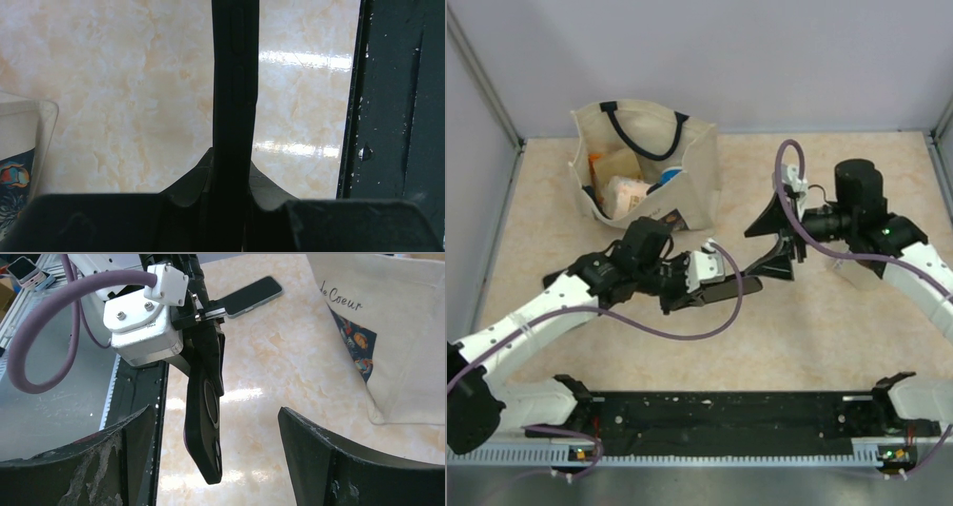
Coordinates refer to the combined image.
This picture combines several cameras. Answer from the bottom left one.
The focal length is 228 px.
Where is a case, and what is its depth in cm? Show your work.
Pixel: (204, 411)
Edge pixels: (199, 365), (204, 477)
Size in the image = √((204 − 199)² + (477 − 365)²) = 112 px
True size ≈ 10.7 cm
Depth = focal length × true size ÷ size in the image = 228 × 10.7 ÷ 112 = 21.8 cm
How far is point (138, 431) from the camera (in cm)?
11.9
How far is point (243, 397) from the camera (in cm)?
44.3
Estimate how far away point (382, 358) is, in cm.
30.6
